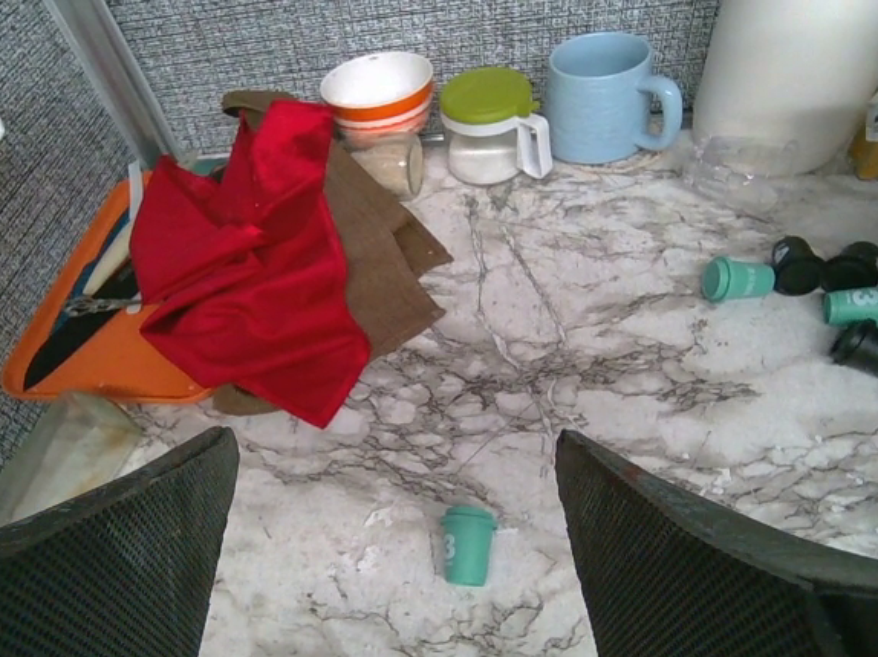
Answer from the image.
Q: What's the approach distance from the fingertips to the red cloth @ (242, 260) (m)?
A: around 0.310 meters
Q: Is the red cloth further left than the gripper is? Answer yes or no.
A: yes
